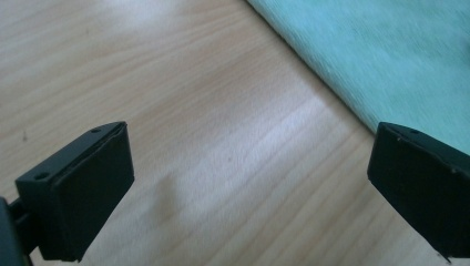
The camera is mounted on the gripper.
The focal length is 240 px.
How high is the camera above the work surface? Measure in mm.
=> about 118 mm
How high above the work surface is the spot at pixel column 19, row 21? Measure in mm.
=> about 0 mm
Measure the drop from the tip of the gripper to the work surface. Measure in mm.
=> about 16 mm
